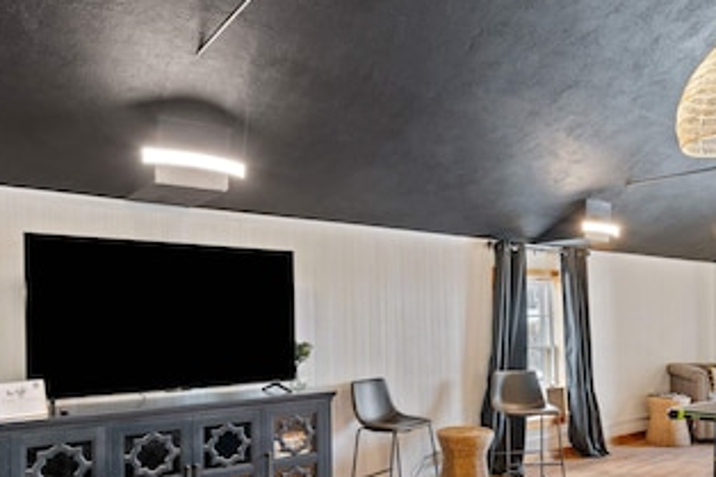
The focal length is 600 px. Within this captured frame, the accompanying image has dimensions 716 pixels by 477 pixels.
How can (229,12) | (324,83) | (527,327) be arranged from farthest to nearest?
1. (527,327)
2. (324,83)
3. (229,12)

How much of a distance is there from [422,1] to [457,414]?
3.22 metres

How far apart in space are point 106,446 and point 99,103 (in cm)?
159

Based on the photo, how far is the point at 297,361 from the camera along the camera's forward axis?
3.82m

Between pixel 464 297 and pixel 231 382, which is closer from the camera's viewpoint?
pixel 231 382

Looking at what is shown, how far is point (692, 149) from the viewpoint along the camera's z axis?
2.35 meters

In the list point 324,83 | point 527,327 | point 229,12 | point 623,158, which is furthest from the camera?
point 527,327

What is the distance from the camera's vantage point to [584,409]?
539 centimetres

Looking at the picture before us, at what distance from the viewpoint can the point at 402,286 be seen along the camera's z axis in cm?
465

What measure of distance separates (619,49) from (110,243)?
9.60 ft

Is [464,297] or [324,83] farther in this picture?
[464,297]

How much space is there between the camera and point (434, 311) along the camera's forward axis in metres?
4.81

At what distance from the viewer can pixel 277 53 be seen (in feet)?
9.59

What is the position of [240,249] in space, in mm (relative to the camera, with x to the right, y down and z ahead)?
(-668, 96, 3624)

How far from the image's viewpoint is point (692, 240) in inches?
253

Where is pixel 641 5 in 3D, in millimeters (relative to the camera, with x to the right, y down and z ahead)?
(1475, -1167, 3197)

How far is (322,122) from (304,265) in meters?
1.15

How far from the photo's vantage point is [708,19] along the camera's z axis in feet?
11.2

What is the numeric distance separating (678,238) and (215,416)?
17.4ft

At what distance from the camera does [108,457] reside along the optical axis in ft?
9.55

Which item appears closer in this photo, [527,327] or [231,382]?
[231,382]

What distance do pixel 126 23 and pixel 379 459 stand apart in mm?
3208

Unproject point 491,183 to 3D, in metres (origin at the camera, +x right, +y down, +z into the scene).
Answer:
(0.97, -0.36, 4.32)
